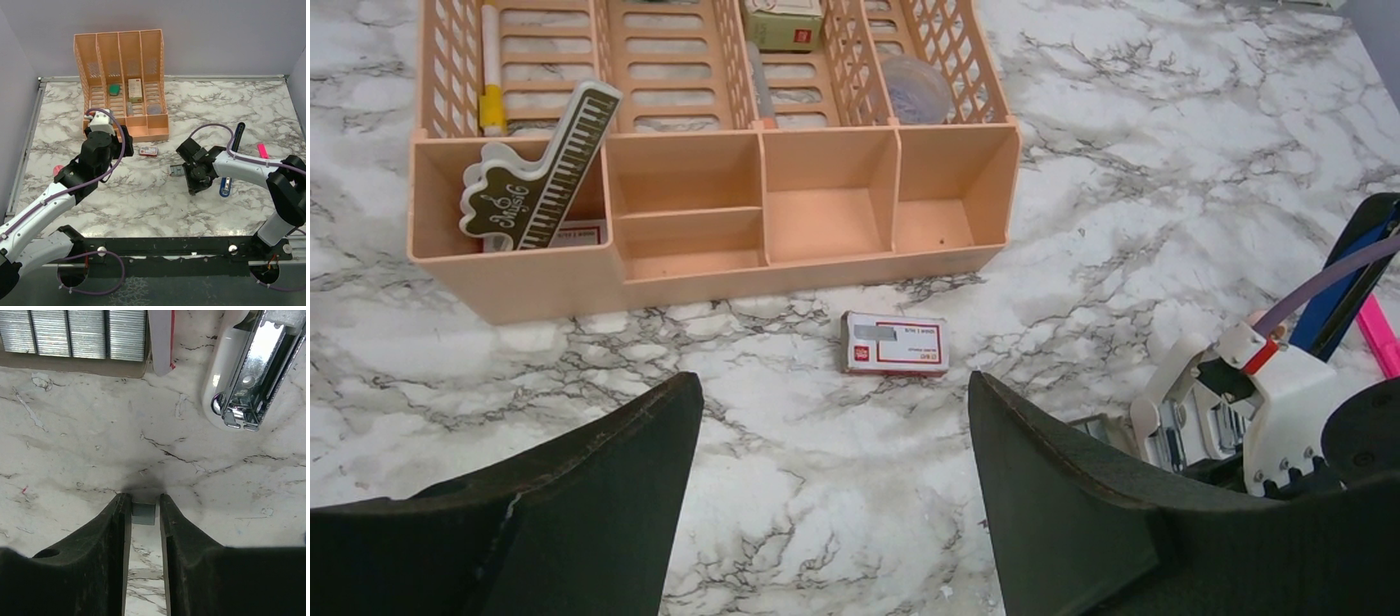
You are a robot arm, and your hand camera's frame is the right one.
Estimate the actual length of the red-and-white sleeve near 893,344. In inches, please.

2.7 inches

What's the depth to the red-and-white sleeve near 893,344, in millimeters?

358 millimeters

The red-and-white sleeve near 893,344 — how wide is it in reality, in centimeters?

3.8 centimeters

